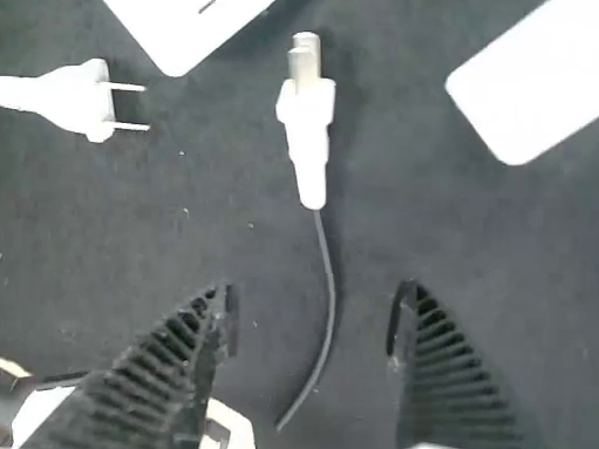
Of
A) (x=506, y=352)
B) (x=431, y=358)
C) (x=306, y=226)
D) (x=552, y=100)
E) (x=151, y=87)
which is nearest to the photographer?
(x=431, y=358)

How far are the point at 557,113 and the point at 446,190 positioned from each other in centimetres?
4.5

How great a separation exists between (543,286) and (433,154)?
0.070 m

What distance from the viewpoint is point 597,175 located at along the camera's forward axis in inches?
6.86

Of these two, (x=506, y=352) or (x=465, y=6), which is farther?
(x=506, y=352)

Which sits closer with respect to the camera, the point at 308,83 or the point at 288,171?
the point at 308,83

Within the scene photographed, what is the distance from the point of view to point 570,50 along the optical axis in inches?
5.43

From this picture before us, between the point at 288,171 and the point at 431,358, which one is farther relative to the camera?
the point at 288,171

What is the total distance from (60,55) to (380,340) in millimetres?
157

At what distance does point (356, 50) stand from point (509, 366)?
0.144 metres

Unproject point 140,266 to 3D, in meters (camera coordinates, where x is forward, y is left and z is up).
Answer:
(0.206, 0.062, -0.017)

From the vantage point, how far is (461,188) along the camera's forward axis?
0.589ft

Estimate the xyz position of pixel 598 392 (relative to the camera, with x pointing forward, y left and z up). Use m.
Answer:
(0.228, -0.124, -0.070)

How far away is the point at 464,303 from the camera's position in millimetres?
206

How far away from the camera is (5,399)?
0.255 metres

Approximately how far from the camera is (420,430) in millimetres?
86

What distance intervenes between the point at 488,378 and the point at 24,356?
215 millimetres

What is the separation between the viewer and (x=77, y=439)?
0.082m

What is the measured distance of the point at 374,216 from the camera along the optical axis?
0.613 ft

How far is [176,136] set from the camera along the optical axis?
0.175 meters

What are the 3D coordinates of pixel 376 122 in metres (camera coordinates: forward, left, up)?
(0.168, -0.024, 0.032)

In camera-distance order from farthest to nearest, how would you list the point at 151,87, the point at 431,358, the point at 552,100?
the point at 151,87
the point at 552,100
the point at 431,358

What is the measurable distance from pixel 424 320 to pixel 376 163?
0.074 metres
